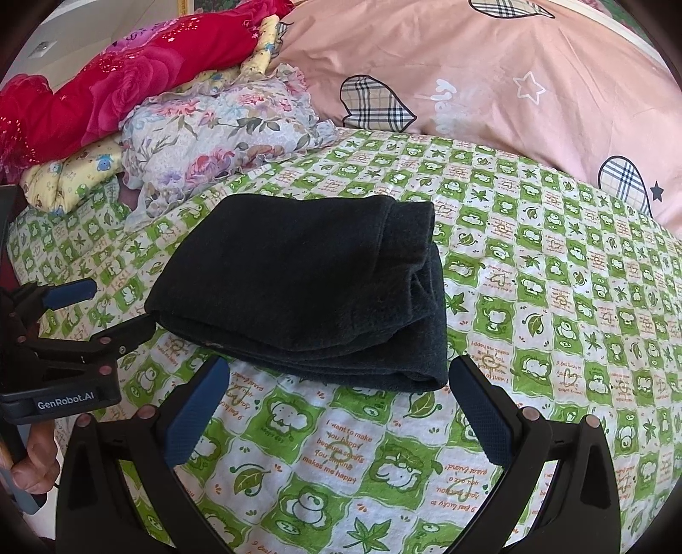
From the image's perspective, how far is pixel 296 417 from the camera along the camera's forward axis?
0.153 meters

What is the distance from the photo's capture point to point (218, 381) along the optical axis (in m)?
0.092

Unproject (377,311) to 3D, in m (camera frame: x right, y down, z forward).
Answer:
(0.020, 0.015, 0.127)

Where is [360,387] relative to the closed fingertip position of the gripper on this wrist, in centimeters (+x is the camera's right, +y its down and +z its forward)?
(1.4, 3.6, 3.8)

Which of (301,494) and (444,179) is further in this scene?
(444,179)

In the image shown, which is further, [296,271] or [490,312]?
[490,312]

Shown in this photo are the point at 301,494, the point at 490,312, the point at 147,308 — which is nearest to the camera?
the point at 301,494

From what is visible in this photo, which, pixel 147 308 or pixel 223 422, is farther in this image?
pixel 147 308

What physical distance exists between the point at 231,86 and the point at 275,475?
24.85 inches

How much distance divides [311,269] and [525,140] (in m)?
0.449

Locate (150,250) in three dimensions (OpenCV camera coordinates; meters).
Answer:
(-0.246, -0.039, 0.280)

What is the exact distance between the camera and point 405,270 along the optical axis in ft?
0.434

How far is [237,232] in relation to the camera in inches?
8.13

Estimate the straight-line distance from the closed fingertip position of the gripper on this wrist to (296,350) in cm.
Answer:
2.7

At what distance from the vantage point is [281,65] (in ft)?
1.470

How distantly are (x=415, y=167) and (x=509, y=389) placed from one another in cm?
33.4

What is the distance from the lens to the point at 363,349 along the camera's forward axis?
144mm

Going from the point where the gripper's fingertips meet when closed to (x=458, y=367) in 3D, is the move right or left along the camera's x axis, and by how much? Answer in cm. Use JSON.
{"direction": "right", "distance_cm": 4.8}

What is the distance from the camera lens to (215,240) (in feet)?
0.672

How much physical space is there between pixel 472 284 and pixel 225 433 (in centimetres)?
23.9

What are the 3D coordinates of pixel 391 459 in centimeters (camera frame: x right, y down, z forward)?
(3.2, 10.7, 12.8)

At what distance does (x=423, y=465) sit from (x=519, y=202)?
0.349 meters

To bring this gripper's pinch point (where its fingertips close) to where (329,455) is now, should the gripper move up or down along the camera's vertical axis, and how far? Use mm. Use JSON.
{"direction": "down", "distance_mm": 69}

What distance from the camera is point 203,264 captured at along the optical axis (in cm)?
19.0

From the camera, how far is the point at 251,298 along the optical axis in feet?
0.547

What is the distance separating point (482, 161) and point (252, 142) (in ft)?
1.325

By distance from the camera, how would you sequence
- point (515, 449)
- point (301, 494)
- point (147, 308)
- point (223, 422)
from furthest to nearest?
point (147, 308)
point (223, 422)
point (301, 494)
point (515, 449)
